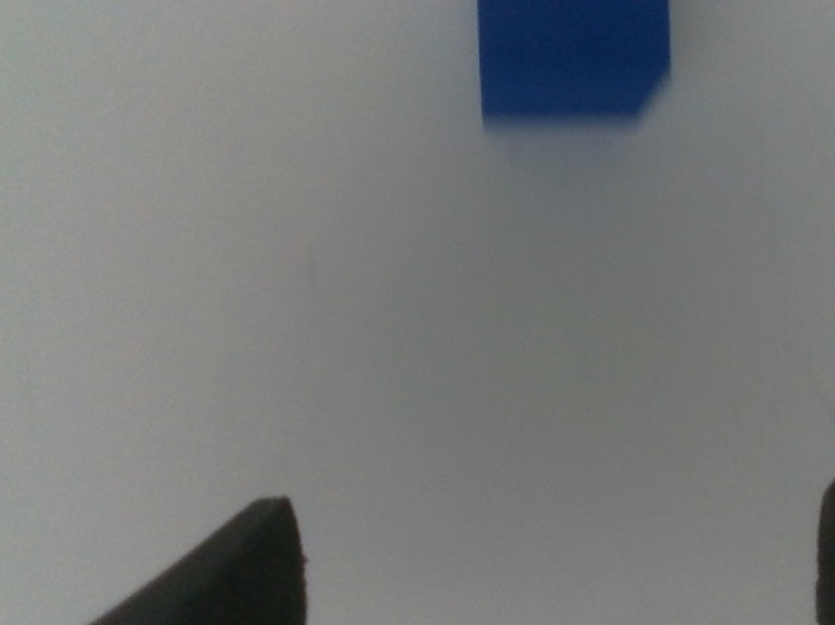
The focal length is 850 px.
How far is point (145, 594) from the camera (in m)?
0.091
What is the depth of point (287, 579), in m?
0.112
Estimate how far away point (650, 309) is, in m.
0.265
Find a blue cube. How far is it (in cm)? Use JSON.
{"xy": [571, 53], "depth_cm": 21.0}
